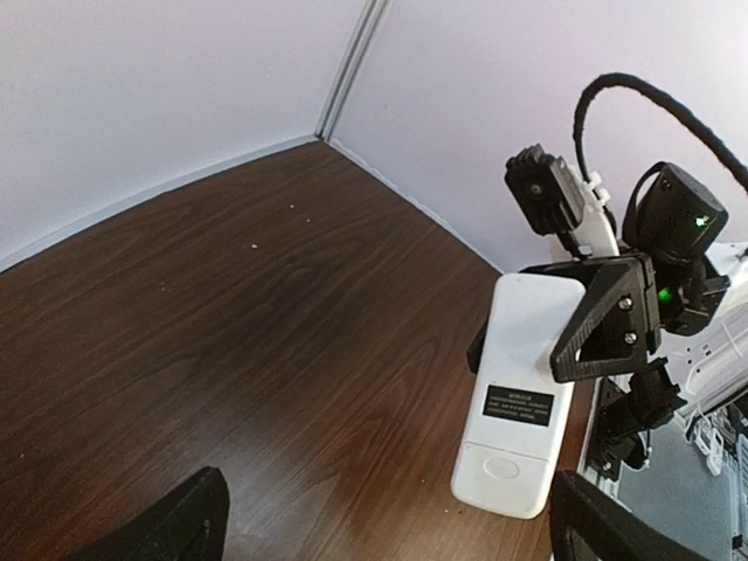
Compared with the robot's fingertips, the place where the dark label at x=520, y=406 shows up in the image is higher.
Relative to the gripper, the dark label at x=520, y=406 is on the right.
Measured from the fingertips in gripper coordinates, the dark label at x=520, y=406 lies 2.7 inches to the right, 1.8 inches down and 3.4 inches forward.
